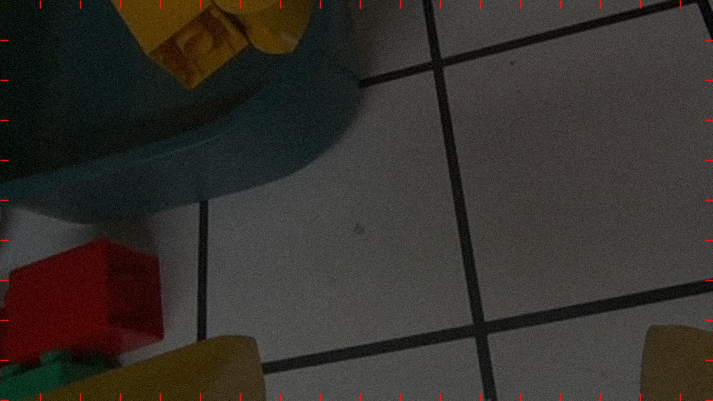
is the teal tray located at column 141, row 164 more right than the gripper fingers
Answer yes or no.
No
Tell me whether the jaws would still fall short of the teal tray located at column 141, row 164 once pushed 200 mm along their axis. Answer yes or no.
No
